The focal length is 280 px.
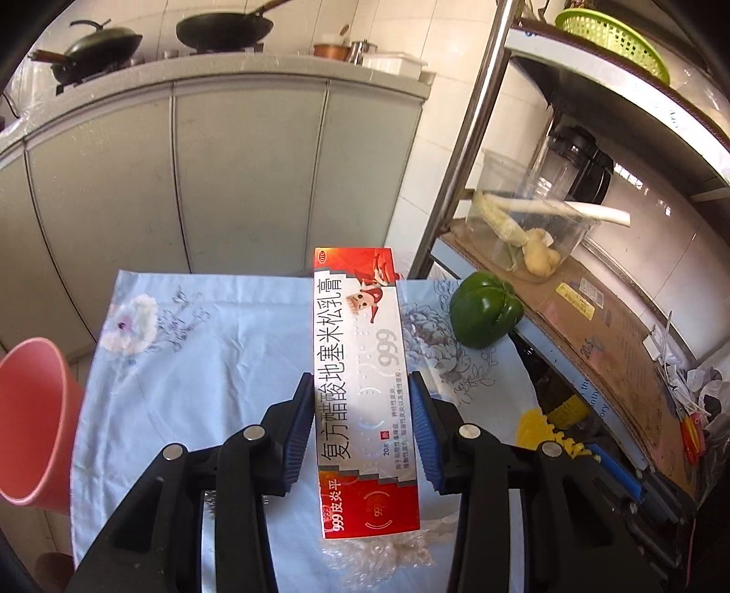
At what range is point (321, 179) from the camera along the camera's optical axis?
77.6 centimetres

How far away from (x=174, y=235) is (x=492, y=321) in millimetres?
735

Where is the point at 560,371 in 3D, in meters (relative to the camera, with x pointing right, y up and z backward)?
(0.300, -0.092, -0.343)

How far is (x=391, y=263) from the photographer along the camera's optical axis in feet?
0.450

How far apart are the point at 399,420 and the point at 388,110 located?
2.979 feet

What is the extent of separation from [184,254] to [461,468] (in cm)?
80.7

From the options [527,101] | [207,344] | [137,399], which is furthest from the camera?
[527,101]

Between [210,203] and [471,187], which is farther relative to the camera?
[210,203]

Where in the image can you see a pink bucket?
[32, 420]

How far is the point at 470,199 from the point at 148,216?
72.2 centimetres

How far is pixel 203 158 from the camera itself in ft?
1.700

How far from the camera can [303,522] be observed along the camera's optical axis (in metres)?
0.167

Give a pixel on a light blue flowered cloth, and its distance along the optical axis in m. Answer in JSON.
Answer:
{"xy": [219, 365], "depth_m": 0.245}

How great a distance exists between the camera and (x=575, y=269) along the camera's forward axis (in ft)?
1.728

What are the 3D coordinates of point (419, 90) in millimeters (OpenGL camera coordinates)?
(184, 715, -698)

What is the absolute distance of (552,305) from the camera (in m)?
0.376

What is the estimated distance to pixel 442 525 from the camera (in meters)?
0.159

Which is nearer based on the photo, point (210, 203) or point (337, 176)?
point (210, 203)

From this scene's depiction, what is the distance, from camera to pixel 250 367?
25.3 centimetres
